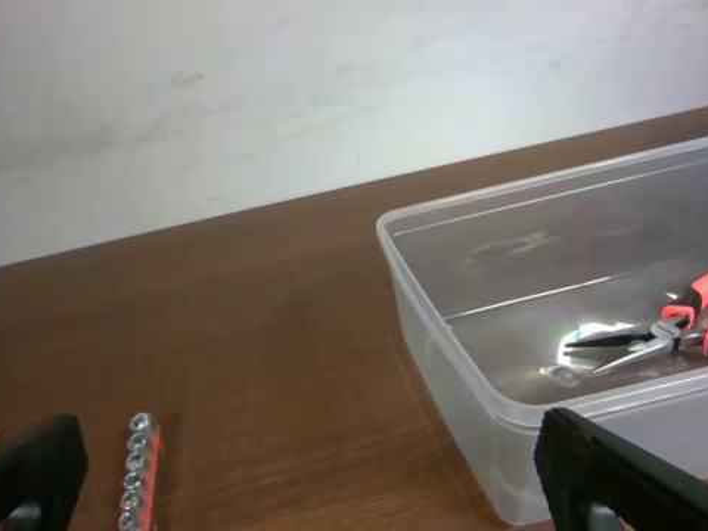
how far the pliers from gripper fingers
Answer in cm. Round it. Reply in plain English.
About 31 centimeters straight-line.
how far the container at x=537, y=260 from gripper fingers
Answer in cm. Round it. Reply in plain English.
About 31 centimeters straight-line.
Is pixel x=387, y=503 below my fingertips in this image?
Yes.
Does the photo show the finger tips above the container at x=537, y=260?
No.
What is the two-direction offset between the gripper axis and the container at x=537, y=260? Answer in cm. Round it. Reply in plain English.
Move 17 centimeters right and 8 centimeters down.
